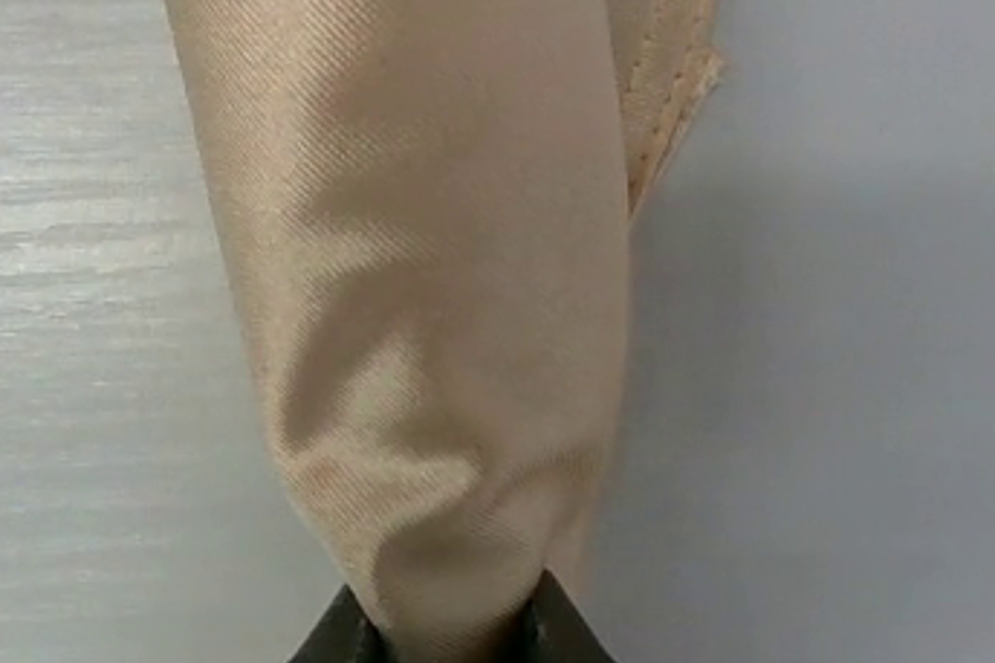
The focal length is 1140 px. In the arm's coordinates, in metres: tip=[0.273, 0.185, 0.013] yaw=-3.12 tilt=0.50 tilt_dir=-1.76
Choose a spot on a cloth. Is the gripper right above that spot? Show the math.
Cloth: at (443, 4)
Where the gripper would land: (451, 600)
Error right in the picture ≈ -0.001 m
Error up in the picture ≈ 0.073 m
Picture right, in the arm's axes = (cos(yaw), sin(yaw)) = (cos(-3.12), sin(-3.12)) = (-1.000, -0.022)
Picture up, in the arm's axes = (-sin(yaw), cos(yaw)) = (0.022, -1.000)
Move = error right · picture right + error up · picture up = -0.001 · (-1.000, -0.022) + 0.073 · (0.022, -1.000) = (0.003, -0.073) m
New position = tip + move = (0.273, 0.185) + (0.003, -0.073) = (0.276, 0.112) m
Distance to move = √(0.003² + (-0.073)²) = 0.073 m
Lined up (within 0.02 m)? 0.073 ≥ 0.02, so no
